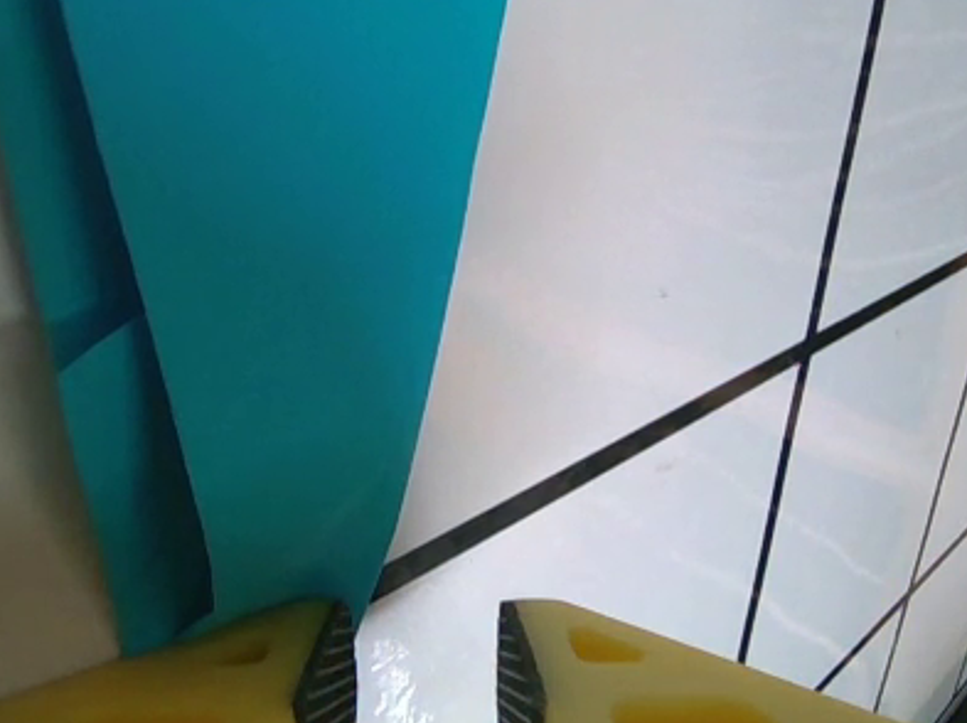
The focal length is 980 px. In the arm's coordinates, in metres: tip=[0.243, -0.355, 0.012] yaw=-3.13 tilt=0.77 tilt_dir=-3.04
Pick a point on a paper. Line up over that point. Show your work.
Paper: at (286, 136)
Where the gripper would land: (371, 608)
Error right in the image ≈ -0.009 m
Error up in the image ≈ 0.051 m
Image right, in the arm's axes = (cos(yaw), sin(yaw)) = (cos(-3.13), sin(-3.13)) = (-1.000, -0.012)
Image up, in the arm's axes = (-sin(yaw), cos(yaw)) = (0.012, -1.000)
Move = error right × image right + error up × image up = -0.009 × (-1.000, -0.012) + 0.051 × (0.012, -1.000) = (0.010, -0.051) m
New position = tip + move = (0.243, -0.355) + (0.010, -0.051) = (0.253, -0.406) m
Distance to move = √(0.010² + (-0.051)²) = 0.052 m
Already lined up (within 0.02 m)? 0.052 ≥ 0.02, so no
